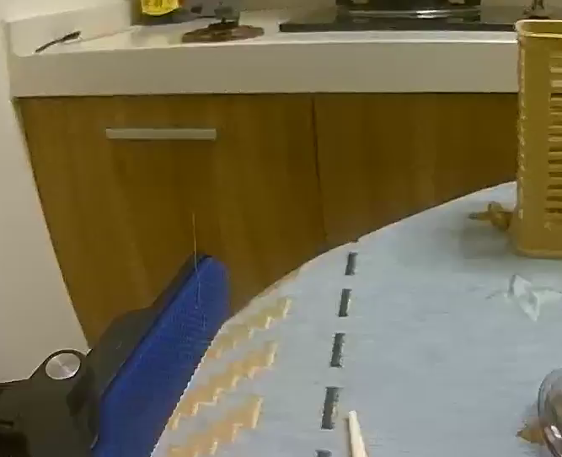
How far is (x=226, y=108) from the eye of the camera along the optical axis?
1.730ft

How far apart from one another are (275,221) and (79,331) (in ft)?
1.309

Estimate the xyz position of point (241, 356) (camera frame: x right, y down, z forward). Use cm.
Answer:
(-2.4, 6.8, 27.2)

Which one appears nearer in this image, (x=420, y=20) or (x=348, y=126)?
(x=348, y=126)

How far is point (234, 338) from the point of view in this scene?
0.936 feet

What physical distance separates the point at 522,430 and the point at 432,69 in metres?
0.351

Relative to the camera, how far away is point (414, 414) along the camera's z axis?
0.218m

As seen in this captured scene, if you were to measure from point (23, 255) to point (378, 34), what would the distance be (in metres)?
0.526

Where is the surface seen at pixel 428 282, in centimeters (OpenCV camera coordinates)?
(8.7, 3.4, 30.5)

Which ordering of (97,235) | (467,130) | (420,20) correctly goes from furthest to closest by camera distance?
(97,235), (420,20), (467,130)

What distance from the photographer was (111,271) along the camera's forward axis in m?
0.682

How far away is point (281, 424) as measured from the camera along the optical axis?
22.7 cm

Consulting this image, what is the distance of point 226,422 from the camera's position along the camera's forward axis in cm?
23.1

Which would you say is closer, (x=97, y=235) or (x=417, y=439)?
(x=417, y=439)

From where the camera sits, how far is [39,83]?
0.569 metres

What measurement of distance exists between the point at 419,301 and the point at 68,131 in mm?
480

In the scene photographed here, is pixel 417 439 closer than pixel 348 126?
Yes

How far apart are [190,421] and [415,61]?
36.7 cm

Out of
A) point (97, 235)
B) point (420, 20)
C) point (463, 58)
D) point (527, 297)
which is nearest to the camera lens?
point (527, 297)

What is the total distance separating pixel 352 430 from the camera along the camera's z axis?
21.6 centimetres

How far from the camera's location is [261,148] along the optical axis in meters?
0.541

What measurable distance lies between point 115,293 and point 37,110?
10.14 inches

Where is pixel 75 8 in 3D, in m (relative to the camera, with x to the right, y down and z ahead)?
(-0.325, -0.294, 0.683)
